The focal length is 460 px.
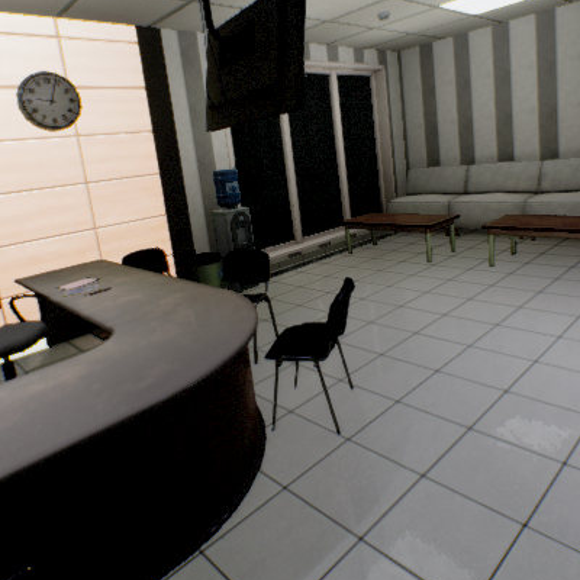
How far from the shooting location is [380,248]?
7.39m

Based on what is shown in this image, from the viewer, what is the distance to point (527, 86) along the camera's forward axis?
266 inches

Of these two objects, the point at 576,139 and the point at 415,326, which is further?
the point at 576,139

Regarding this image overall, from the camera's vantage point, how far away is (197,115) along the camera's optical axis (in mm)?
5674

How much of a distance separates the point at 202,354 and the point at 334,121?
621cm

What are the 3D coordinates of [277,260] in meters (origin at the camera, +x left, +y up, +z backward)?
(0.17, 0.48, -6.92)

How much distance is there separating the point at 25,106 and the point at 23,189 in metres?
0.80

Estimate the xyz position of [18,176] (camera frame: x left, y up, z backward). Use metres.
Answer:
(2.67, 1.14, -4.52)

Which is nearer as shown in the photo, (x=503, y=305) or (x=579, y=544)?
(x=579, y=544)

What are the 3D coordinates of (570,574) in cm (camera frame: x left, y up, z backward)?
(-107, -106, -190)

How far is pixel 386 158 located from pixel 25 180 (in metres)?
6.03

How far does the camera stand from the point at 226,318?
2787 mm

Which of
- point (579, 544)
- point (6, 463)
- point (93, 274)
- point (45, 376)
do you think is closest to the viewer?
point (6, 463)

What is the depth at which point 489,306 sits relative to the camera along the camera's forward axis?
178 inches

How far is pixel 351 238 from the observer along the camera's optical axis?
7.95 metres

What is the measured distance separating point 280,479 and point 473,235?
605cm

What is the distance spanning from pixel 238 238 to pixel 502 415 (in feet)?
12.6

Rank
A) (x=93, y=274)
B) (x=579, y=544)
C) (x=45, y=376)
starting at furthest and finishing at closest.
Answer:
(x=93, y=274) > (x=45, y=376) > (x=579, y=544)

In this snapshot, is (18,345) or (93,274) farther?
(93,274)

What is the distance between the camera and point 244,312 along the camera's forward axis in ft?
9.34

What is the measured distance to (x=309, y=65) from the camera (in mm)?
6763

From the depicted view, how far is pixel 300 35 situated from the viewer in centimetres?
274

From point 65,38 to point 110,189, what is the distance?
161 centimetres
